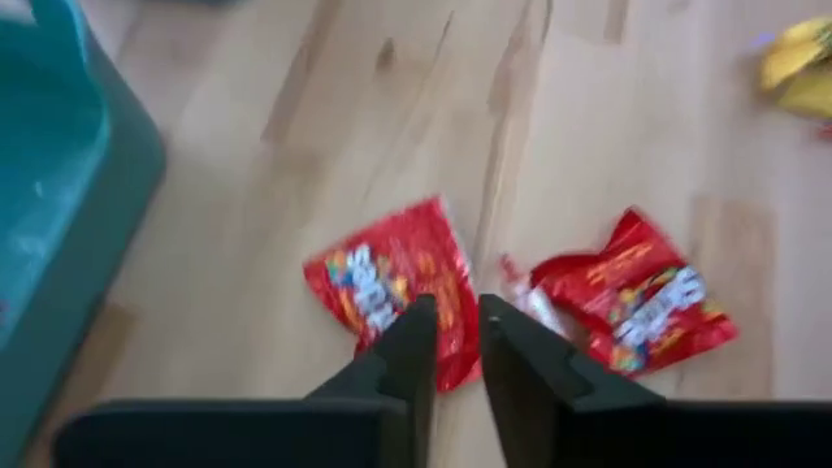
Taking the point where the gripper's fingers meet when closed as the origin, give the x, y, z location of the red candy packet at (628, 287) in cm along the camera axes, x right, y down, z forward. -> [7.9, 0.2, 7.0]
